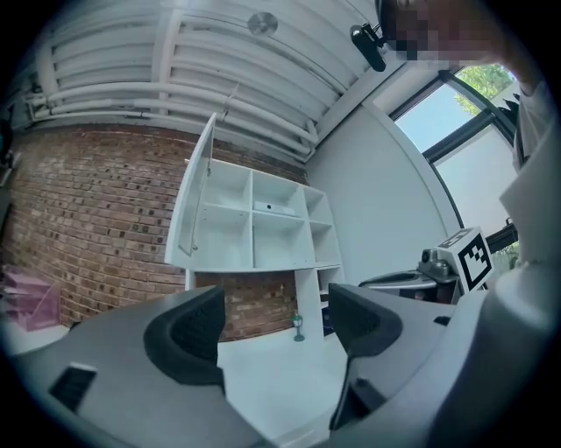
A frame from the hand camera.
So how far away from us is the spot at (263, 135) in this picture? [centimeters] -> 121.2 cm.
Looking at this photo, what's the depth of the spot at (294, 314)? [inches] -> 38.2 in.
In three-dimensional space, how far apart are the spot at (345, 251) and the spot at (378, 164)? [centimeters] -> 82.1 cm.
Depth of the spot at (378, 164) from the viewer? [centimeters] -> 92.4 cm.
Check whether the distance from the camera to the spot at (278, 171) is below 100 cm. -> No.
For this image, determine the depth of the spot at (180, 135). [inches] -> 39.9 in.
